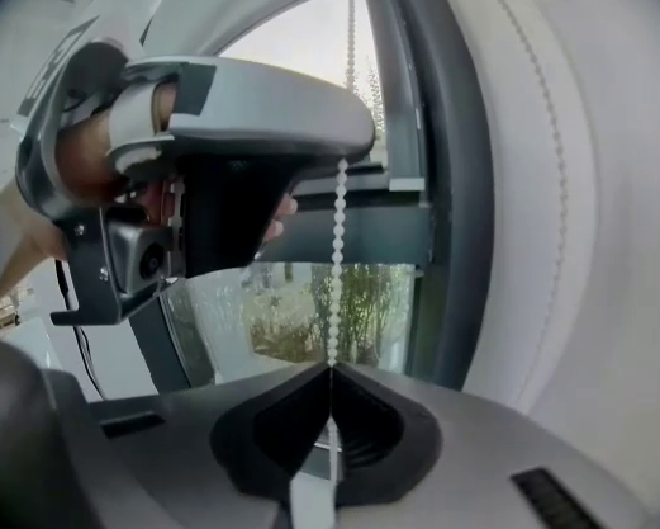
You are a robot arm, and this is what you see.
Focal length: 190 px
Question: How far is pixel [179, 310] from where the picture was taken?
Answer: About 56.4 cm.

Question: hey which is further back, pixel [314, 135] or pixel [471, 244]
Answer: The farther one is pixel [471, 244].

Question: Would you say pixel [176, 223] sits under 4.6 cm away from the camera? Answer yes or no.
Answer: No

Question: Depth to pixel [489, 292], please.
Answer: 12.3 cm from the camera.

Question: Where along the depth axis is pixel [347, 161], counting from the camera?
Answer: Somewhere near 9.4 cm.

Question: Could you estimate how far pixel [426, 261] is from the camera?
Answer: That's 18.5 cm.

